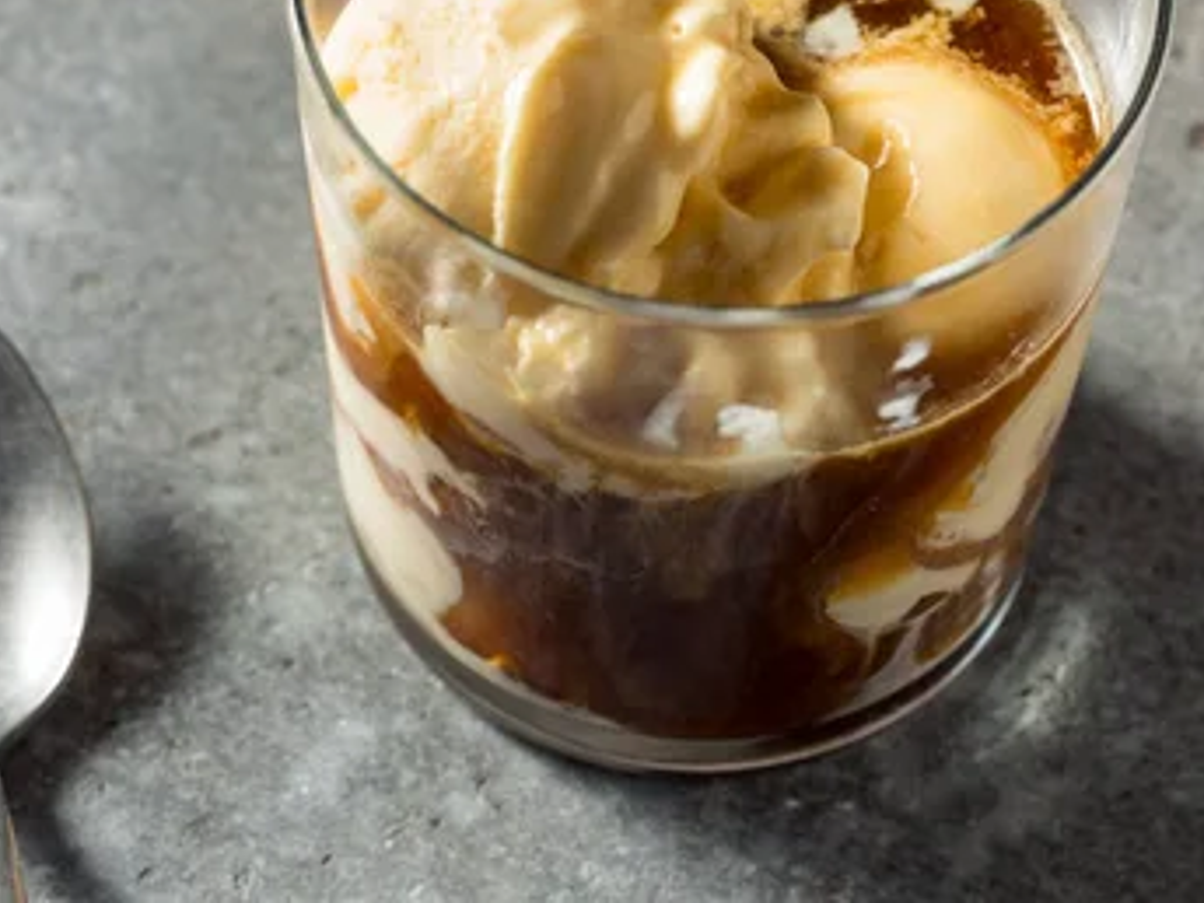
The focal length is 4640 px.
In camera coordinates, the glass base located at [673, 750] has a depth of 19 in.
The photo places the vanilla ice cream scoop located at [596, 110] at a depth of 17 in.
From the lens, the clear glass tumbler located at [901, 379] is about 17 in away.
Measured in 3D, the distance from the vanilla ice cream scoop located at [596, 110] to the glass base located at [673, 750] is 3 in.
